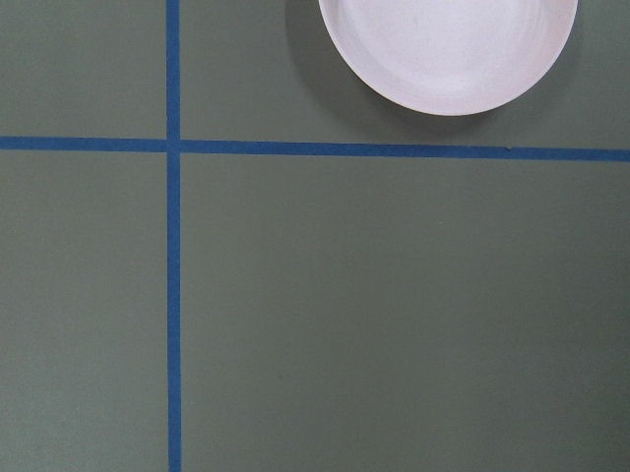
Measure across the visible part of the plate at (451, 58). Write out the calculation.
Physical span ~ 16.3 cm
Edges: (343, 58), (557, 58)
Span in pixels = 557 - 343 = 214 px
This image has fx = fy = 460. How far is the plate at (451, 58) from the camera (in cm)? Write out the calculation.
Distance = focal length * physical span / span in pixels = 460 * 16.3 / 214 = 35.0 cm
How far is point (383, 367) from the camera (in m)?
0.38
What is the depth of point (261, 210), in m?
0.36
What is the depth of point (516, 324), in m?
0.38
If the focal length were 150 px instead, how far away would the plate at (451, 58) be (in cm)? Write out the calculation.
Distance = focal length * physical span / span in pixels = 150 * 16.3 / 214 = 11.4 cm
